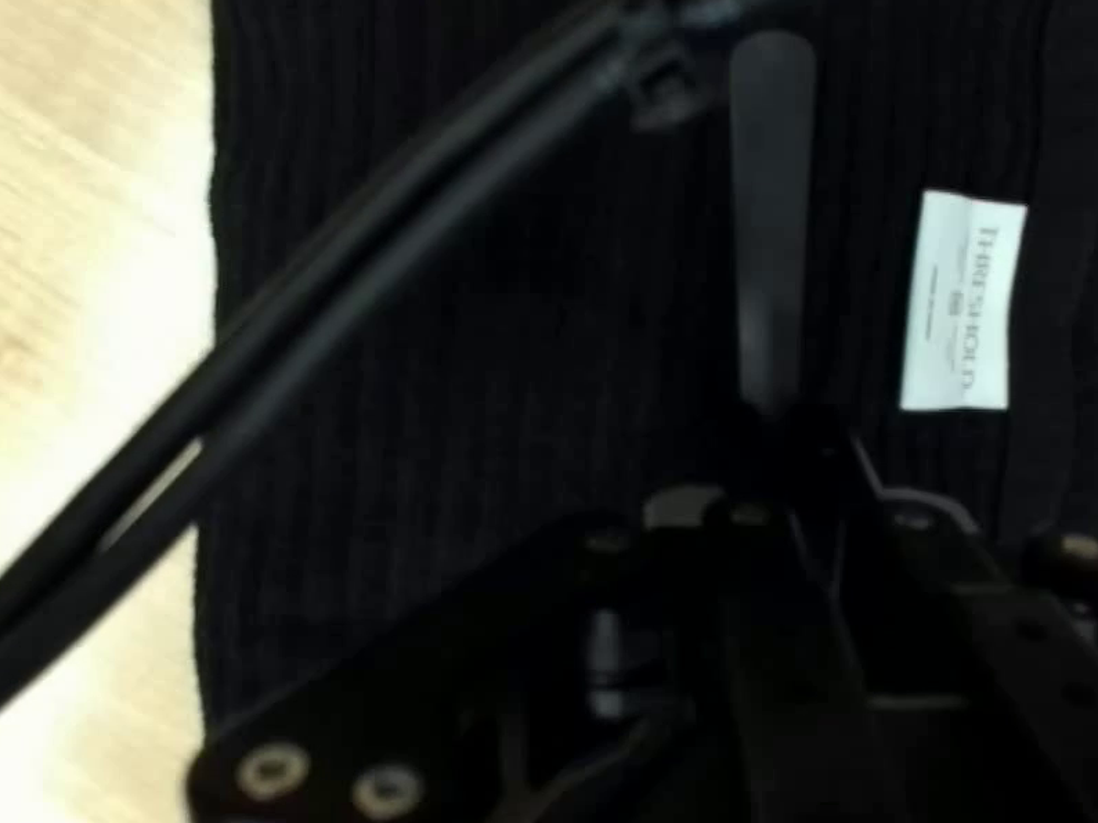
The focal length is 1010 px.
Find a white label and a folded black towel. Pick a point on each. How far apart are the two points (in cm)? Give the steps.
White label: at (964, 300), depth: about 18.8 cm
Folded black towel: at (486, 452), depth: about 18.5 cm
Difference in the image plane: about 9.3 cm
Depth difference = 18.8 - 18.5 = 0.3 cm
Total distance = sqrt(difference in the image plane^2 + depth difference^2) = sqrt(9.3^2 + 0.3^2) = 9.3 cm
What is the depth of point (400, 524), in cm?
18.6
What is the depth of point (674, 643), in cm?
12.0
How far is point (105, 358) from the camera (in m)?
0.214
